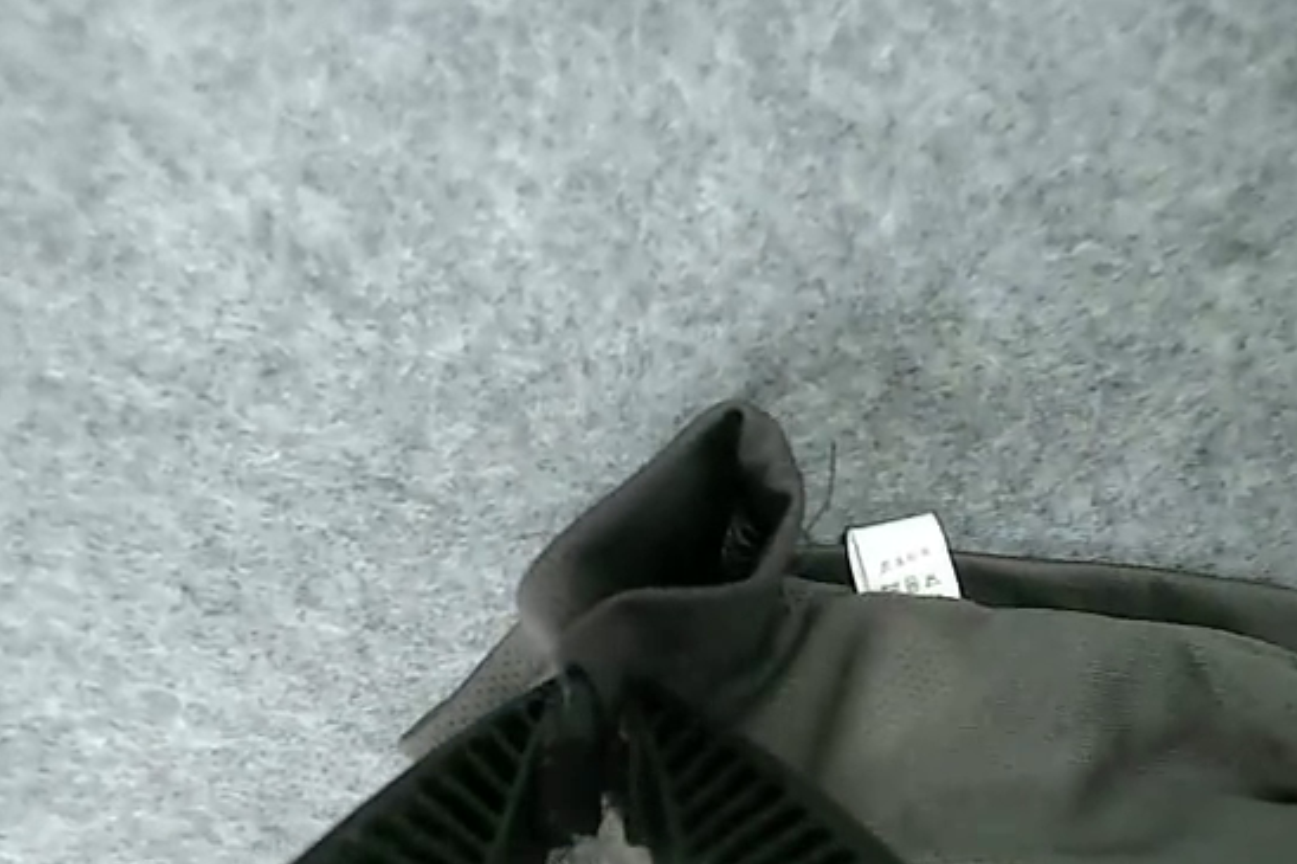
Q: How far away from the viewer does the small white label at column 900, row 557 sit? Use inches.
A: 6 inches.
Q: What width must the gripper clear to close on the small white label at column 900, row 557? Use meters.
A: 0.01 meters.
